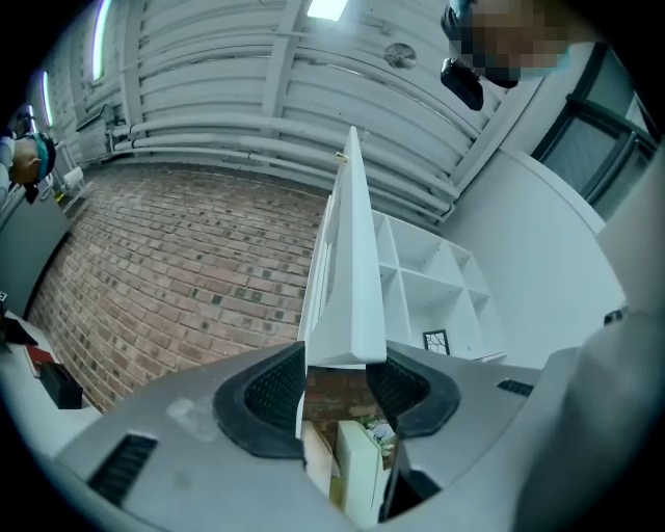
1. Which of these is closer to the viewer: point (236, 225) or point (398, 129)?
point (236, 225)
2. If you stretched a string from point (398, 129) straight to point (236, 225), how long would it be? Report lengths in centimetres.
151.7 centimeters
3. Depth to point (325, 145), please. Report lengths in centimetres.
113.4 centimeters
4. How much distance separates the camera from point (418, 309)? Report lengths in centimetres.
75.4 centimeters
